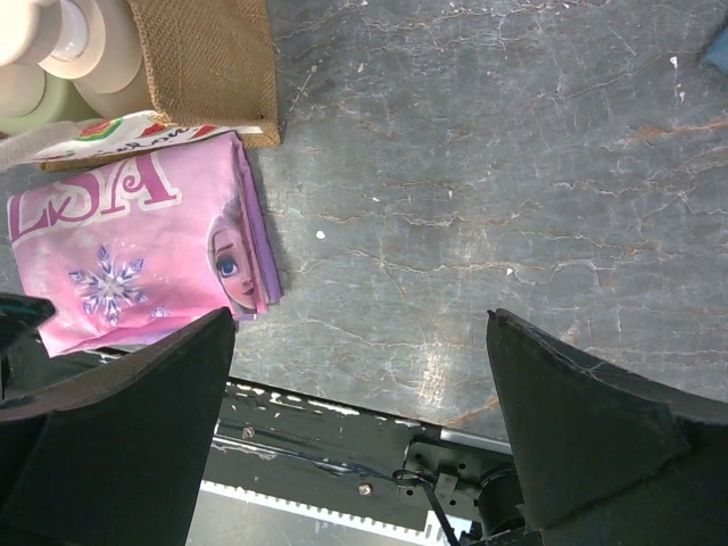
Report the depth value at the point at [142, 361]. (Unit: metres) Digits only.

0.10

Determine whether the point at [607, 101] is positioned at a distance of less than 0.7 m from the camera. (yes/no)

Yes

